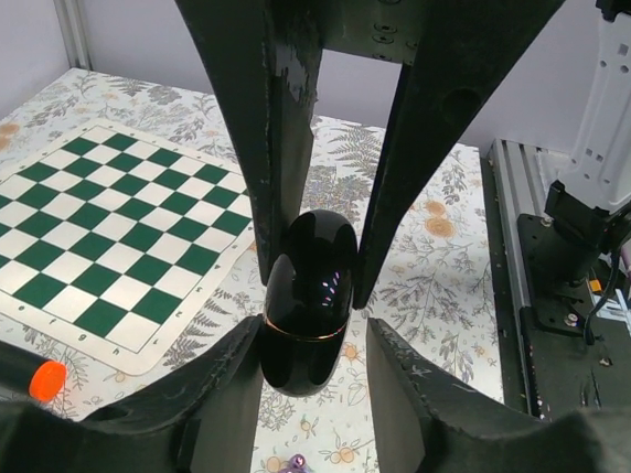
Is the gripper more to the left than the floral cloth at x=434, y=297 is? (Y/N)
Y
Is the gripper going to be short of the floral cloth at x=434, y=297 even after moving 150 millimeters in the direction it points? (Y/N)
Y
